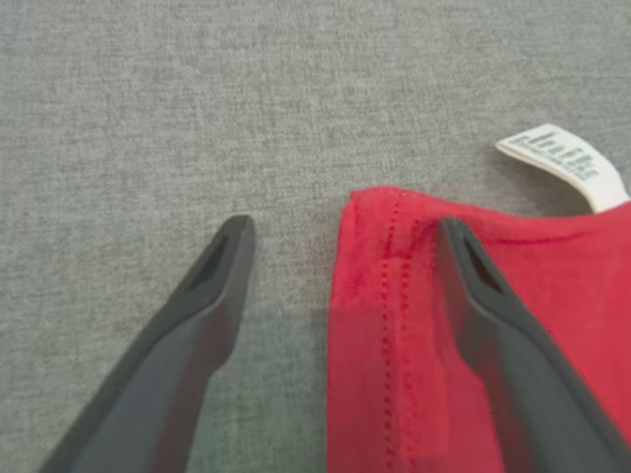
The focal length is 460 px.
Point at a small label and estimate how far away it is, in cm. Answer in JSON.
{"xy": [546, 144], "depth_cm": 12.2}
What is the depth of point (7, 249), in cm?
10.4
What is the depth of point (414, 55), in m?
0.134
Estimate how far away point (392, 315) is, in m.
0.107
